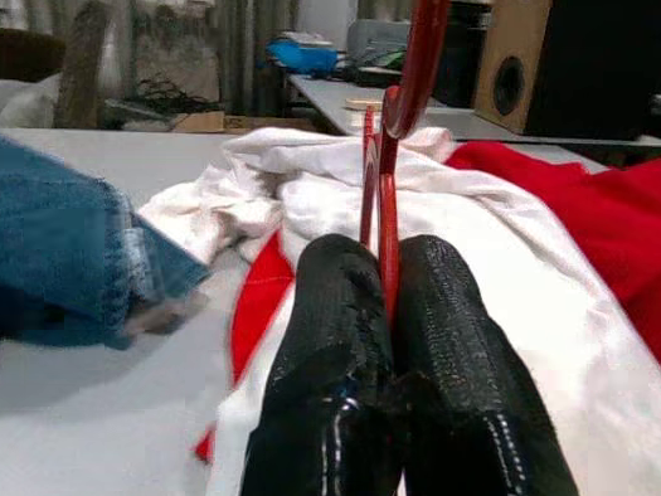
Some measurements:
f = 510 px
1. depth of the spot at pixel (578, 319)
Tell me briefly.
22.6 cm, roughly.
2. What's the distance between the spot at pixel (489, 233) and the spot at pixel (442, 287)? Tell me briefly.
Around 21.1 cm.
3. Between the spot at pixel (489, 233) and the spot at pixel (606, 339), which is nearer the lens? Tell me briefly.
The spot at pixel (606, 339) is nearer the lens.
